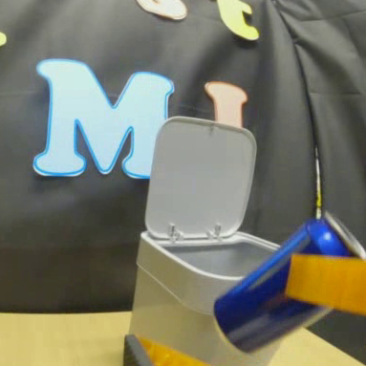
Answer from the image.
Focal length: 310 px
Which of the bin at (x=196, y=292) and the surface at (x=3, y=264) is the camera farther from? The surface at (x=3, y=264).
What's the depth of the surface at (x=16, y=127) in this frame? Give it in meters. Around 0.592 m.
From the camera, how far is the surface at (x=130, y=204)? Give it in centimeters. Around 75.2 cm.
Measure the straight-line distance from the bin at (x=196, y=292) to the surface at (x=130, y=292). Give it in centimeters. Around 53.7 cm.
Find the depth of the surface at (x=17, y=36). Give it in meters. Around 0.579 m.
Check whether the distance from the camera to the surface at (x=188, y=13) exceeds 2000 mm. No.
